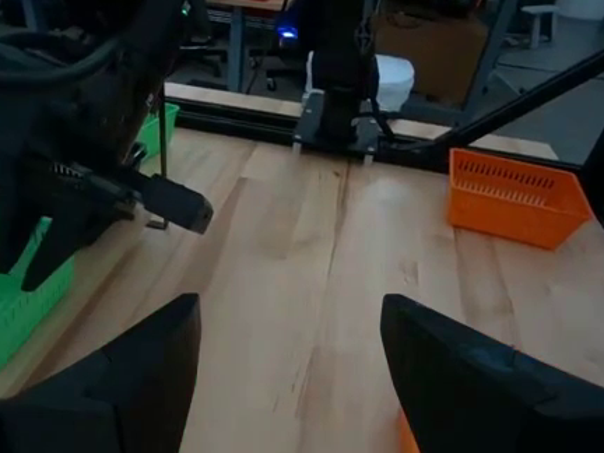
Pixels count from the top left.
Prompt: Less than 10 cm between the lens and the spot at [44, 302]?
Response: No

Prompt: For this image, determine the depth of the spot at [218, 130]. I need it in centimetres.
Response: 70.8

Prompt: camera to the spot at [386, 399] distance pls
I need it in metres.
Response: 0.359

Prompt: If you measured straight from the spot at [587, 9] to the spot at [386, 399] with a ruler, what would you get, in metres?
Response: 4.953

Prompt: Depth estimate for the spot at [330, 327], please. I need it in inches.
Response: 16.2

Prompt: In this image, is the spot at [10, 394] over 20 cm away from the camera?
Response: Yes

